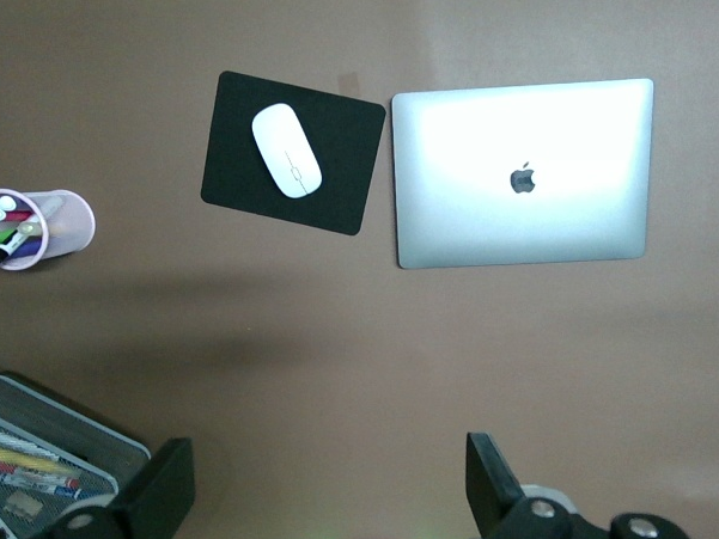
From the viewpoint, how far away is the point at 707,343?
0.588 meters

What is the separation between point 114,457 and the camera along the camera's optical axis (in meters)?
0.608

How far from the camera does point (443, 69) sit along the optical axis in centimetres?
54.6

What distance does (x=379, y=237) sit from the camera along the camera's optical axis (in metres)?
0.586

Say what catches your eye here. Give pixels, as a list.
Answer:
- mesh tray (47, 458)

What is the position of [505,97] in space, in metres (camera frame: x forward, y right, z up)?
(0.540, 0.171, 0.202)

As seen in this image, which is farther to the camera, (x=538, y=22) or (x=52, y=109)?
(x=52, y=109)

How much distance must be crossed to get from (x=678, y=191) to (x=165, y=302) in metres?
0.663

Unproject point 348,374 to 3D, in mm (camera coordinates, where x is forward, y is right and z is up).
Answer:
(621, -14, -141)

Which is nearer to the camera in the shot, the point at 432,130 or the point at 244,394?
the point at 432,130

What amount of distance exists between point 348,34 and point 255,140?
168 mm

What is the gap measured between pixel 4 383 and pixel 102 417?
13.0 centimetres

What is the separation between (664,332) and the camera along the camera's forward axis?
1.933 feet

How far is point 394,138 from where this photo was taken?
55.4cm

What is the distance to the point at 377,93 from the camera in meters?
0.555

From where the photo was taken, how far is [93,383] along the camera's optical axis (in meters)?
0.642

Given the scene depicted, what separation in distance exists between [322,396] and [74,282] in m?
0.365

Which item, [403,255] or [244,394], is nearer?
[403,255]
